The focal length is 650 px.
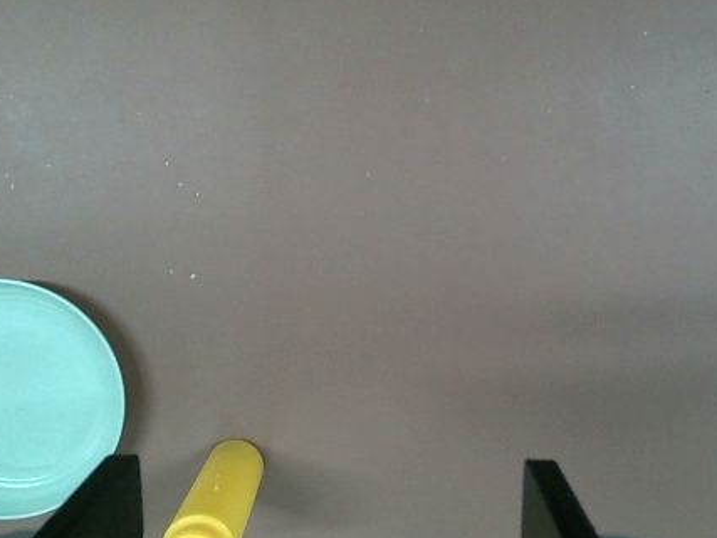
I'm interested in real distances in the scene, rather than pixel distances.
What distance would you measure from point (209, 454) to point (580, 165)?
393mm

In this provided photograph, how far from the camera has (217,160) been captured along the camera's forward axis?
536mm

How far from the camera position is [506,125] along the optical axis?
530 mm

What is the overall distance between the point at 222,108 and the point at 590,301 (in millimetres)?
348

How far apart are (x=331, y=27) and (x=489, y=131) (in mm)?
155

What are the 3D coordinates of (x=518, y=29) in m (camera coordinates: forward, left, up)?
(0.520, -0.131, 0.197)

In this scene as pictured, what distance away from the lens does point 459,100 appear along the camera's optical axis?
52.8 cm

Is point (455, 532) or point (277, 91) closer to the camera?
point (277, 91)

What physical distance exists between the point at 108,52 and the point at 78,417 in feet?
0.995

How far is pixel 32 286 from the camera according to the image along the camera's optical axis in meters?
0.527

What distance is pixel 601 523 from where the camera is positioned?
22.51 inches

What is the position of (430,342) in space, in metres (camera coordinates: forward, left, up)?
(0.553, -0.062, -0.061)

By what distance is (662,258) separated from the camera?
543 mm

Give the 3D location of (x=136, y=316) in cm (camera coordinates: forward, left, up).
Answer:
(55.3, 18.5, -4.0)

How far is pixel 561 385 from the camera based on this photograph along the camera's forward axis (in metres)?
0.557

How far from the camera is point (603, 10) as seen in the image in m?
0.518

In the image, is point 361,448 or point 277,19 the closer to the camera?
point 277,19

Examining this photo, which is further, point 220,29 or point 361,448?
point 361,448

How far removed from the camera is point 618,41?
520 mm

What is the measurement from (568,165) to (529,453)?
0.815 ft

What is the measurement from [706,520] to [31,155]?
658mm
